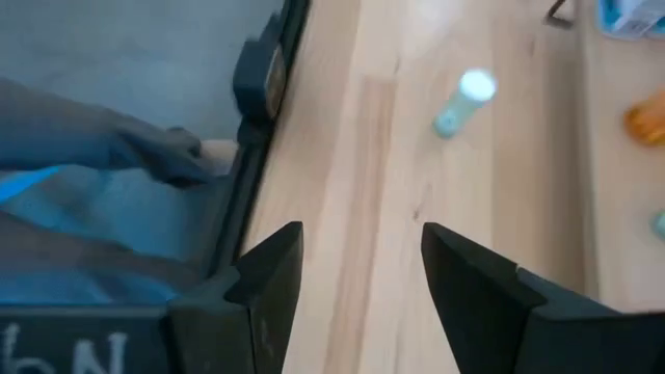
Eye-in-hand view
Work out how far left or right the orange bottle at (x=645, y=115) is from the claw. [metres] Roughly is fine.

right by 0.23

